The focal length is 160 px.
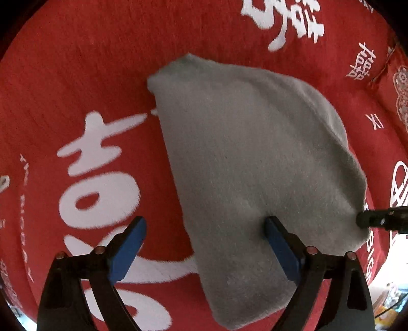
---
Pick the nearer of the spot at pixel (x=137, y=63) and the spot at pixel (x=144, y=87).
The spot at pixel (x=137, y=63).

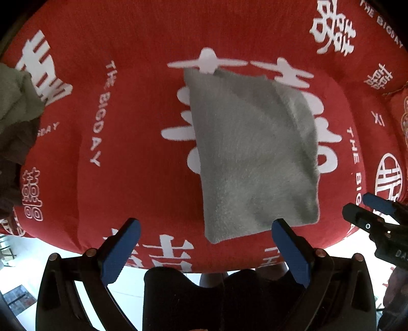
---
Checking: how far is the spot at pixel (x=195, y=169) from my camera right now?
0.225 meters.

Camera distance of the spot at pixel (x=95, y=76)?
0.257 meters.

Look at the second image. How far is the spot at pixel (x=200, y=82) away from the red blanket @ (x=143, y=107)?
0.105 meters.

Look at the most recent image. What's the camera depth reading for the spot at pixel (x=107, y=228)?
0.212 meters.

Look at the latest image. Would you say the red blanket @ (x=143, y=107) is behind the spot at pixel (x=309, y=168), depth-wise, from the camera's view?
Yes.

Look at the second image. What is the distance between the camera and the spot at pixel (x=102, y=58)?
0.222 meters.

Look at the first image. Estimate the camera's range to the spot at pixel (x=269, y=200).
0.114 meters.

